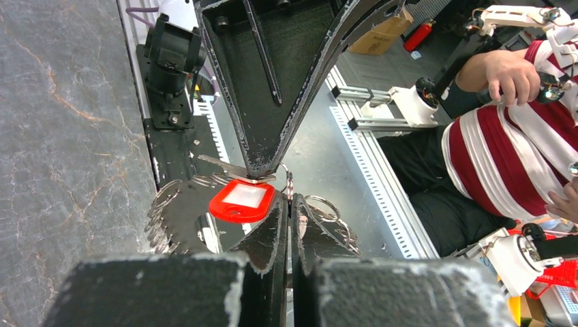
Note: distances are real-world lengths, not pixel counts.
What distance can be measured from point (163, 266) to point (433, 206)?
2.945ft

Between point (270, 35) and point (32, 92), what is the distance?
47.6 cm

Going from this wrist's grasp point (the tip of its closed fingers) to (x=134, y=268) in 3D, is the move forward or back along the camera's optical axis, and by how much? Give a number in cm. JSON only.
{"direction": "back", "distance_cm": 11.6}

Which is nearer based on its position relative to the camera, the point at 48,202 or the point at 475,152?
the point at 48,202

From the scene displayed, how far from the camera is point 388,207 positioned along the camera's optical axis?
70.8 cm

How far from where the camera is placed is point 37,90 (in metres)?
0.43

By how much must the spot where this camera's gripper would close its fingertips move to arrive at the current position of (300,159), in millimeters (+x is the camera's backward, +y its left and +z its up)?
(-491, -18, 30)

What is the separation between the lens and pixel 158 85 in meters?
0.51

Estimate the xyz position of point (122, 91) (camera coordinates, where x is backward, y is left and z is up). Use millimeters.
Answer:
(-504, 296, 126)

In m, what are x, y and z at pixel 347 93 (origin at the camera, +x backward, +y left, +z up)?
(-0.840, -0.153, 0.202)

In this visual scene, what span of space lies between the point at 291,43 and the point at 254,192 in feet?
0.24

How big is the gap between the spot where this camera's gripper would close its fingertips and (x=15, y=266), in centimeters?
36.8

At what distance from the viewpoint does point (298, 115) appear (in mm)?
138

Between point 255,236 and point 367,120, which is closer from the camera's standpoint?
point 255,236

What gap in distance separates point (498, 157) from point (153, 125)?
2.810 feet

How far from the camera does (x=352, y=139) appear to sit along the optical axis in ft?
2.54

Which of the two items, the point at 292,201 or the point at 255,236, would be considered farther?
the point at 292,201

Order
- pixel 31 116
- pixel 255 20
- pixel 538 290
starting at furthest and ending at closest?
pixel 538 290 → pixel 31 116 → pixel 255 20

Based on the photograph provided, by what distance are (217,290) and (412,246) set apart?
0.73m

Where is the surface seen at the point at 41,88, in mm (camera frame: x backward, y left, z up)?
(-438, 379, 114)

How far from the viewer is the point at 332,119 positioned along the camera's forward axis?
0.78 meters

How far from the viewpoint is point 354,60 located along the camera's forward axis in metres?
2.95

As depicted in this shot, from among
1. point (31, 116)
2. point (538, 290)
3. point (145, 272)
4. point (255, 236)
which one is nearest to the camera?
point (145, 272)

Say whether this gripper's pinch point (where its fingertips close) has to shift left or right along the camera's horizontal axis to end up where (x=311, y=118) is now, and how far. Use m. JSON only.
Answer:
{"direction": "right", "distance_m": 0.045}

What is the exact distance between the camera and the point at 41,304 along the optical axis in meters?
0.32

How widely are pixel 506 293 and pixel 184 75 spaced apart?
2.963 ft

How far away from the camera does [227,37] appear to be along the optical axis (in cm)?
14.0
